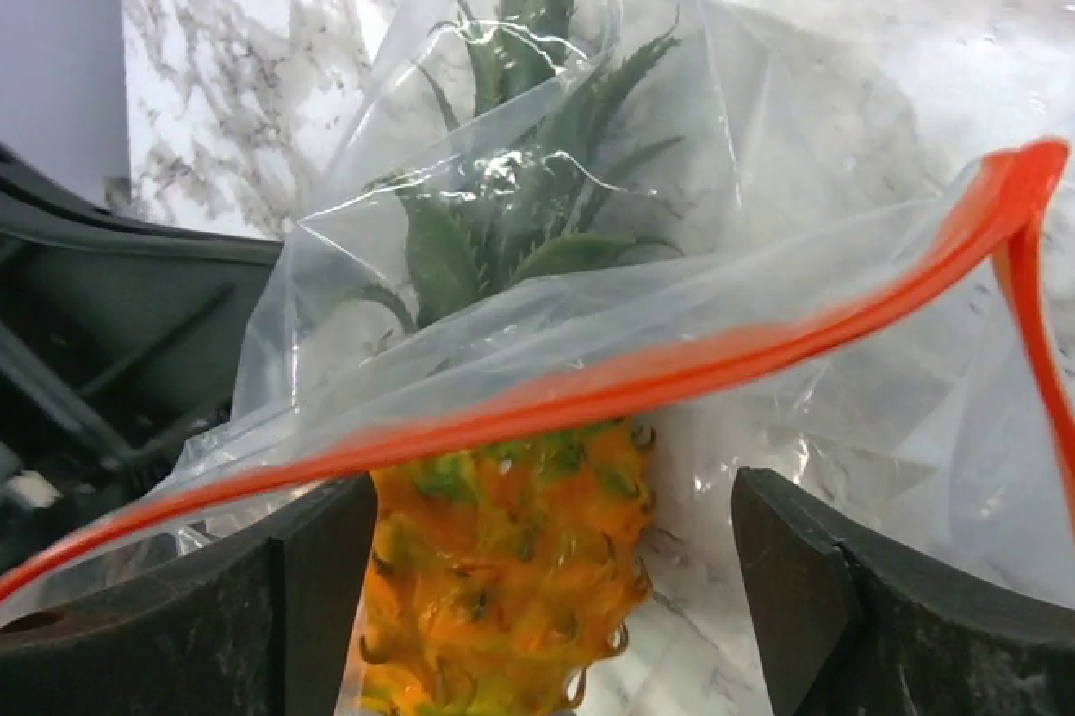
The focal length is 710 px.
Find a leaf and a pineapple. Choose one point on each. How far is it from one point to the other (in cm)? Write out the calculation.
Leaf: pixel (646, 152), depth ≈ 19.1 cm
Pineapple: pixel (508, 584), depth ≈ 16.6 cm
Gap across the image ≈ 11.5 cm
Depth gap = 19.1 - 16.6 = 2.5 cm
Total distance = √(gap across the image² + depth gap²) = √(11.5² + 2.5²) = 11.8 cm
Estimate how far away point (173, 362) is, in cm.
20.0
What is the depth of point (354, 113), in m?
0.286
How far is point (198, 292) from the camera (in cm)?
19.7
